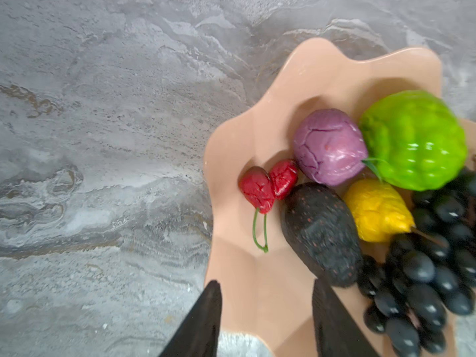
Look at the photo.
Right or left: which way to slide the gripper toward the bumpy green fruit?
Right, no doubt.
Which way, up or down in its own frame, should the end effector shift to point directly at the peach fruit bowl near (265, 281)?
You'd move down.
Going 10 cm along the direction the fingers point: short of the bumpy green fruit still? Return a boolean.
False
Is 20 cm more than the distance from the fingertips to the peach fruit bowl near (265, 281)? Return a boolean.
True
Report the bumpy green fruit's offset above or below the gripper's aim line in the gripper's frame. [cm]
Target offset 4.0 cm up.
